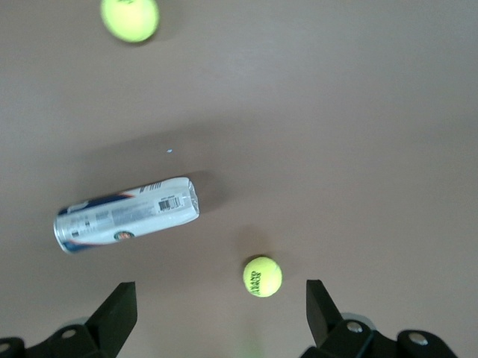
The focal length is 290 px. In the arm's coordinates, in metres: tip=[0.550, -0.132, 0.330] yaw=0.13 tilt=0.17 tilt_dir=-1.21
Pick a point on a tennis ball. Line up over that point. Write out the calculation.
Tennis ball: pixel (131, 20)
Spot straight below the gripper: (224, 159)
Error right in the picture ≈ -0.114 m
Error up in the picture ≈ 0.198 m
Picture right, in the arm's axes = (cos(yaw), sin(yaw)) = (cos(0.13), sin(0.13)) = (0.992, 0.130)
Picture up, in the arm's axes = (-sin(yaw), cos(yaw)) = (-0.130, 0.992)
Move = error right × picture right + error up × picture up = -0.114 × (0.992, 0.130) + 0.198 × (-0.130, 0.992) = (-0.139, 0.182) m
Target = tip + move = (0.550, -0.132) + (-0.139, 0.182) = (0.411, 0.050) m
Length of the move = √((-0.139)² + 0.182²) = 0.229 m
Lined up already (within 0.02 m)? 0.229 ≥ 0.02, so no
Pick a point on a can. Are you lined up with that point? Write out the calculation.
Can: pixel (160, 205)
Spot straight below the gripper: (224, 159)
Error right in the picture ≈ -0.096 m
Error up in the picture ≈ -0.053 m
Picture right, in the arm's axes = (cos(yaw), sin(yaw)) = (cos(0.13), sin(0.13)) = (0.992, 0.130)
Picture up, in the arm's axes = (-sin(yaw), cos(yaw)) = (-0.130, 0.992)
Move = error right × picture right + error up × picture up = -0.096 × (0.992, 0.130) + (-0.053) × (-0.130, 0.992) = (-0.088, -0.065) m
Target = tip + move = (0.550, -0.132) + (-0.088, -0.065) = (0.462, -0.197) m
Length of the move = √((-0.088)² + (-0.065)²) = 0.109 m
Lined up (within 0.02 m)? 0.109 ≥ 0.02, so no
